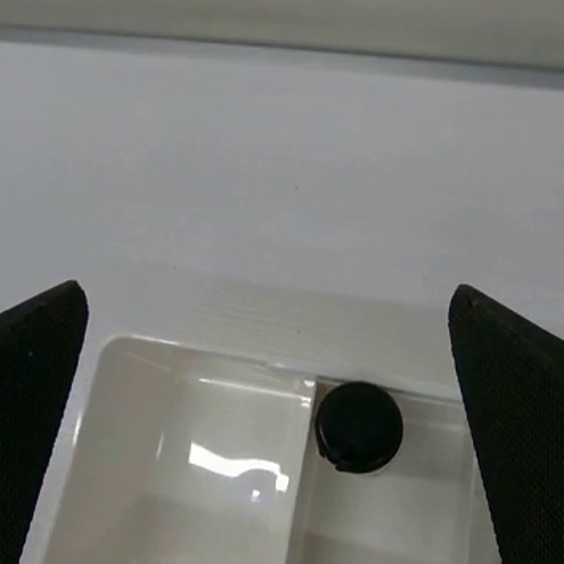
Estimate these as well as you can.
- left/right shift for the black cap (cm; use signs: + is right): 4
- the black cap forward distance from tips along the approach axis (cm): 3
